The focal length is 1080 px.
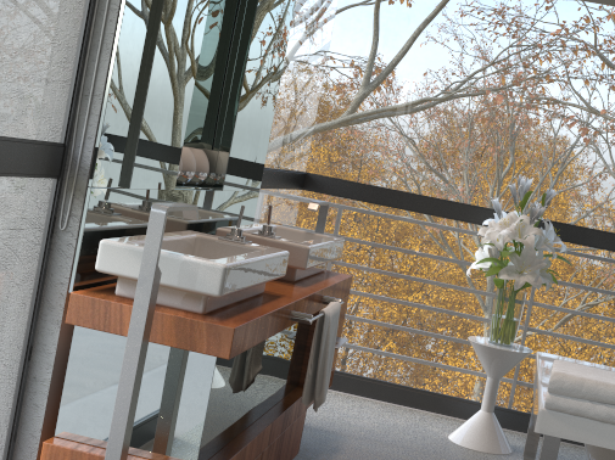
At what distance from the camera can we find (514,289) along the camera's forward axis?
15.6ft

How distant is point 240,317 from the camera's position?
296cm

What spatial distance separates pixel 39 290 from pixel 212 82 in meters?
1.38

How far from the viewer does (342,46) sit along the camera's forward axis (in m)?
7.94

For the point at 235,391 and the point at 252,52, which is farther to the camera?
the point at 252,52

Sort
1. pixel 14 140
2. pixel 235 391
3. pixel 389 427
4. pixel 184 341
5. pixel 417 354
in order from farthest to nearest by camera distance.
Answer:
pixel 417 354 > pixel 389 427 > pixel 235 391 > pixel 184 341 > pixel 14 140

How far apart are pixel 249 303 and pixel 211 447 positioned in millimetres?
460

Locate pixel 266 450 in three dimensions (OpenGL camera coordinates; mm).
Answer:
(-131, -709, -3492)

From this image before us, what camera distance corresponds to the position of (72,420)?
2.93 metres

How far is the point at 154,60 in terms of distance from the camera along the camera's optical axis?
10.1ft

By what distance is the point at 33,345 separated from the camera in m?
2.93

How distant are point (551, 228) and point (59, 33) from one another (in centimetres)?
264

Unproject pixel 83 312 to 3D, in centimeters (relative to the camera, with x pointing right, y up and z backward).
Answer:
(-58, -21, -285)

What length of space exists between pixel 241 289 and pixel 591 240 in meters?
2.81

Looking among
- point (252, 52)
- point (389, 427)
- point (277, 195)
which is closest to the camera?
point (252, 52)

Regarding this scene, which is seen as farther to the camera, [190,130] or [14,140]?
[190,130]

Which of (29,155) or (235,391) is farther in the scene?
(235,391)

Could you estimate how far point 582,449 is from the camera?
5282 mm

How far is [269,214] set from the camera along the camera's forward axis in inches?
154

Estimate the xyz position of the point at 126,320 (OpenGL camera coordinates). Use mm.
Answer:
(-466, -234, -2827)

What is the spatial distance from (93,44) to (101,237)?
534 millimetres

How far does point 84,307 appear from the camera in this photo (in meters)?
2.85

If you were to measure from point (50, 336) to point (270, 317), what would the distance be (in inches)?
24.5
